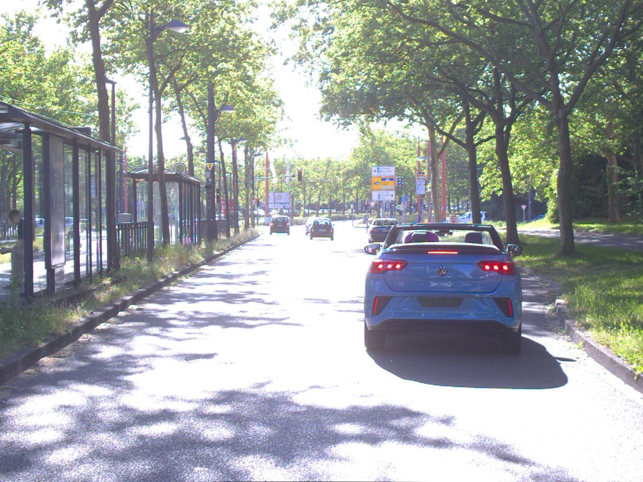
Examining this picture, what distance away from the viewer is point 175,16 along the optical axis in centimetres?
3608

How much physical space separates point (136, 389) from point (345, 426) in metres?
2.65

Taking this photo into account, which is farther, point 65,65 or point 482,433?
point 65,65

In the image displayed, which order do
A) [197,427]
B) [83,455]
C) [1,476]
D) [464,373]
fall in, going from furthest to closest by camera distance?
[464,373]
[197,427]
[83,455]
[1,476]

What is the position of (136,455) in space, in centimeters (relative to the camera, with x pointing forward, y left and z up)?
(869, 117, -134)

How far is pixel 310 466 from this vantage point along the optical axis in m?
8.45

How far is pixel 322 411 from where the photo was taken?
1081 centimetres

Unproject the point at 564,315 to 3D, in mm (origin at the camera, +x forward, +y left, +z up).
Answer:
(21274, -3747, -1137)

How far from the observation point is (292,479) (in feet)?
26.3

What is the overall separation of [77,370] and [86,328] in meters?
3.44

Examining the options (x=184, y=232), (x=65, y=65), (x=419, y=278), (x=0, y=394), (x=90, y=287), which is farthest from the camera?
(x=65, y=65)

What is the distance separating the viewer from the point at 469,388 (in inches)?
489

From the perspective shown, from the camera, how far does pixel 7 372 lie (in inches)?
469

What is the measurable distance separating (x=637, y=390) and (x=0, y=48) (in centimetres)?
5400

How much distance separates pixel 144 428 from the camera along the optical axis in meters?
9.88

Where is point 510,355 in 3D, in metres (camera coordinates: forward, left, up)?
(15.37, -2.10, -1.27)

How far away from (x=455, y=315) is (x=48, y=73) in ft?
210

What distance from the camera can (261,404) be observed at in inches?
438

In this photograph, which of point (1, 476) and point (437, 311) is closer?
point (1, 476)

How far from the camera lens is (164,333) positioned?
17496 mm

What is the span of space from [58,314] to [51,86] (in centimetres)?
6297

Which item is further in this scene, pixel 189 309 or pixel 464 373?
pixel 189 309

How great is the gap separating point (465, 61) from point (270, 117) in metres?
26.6
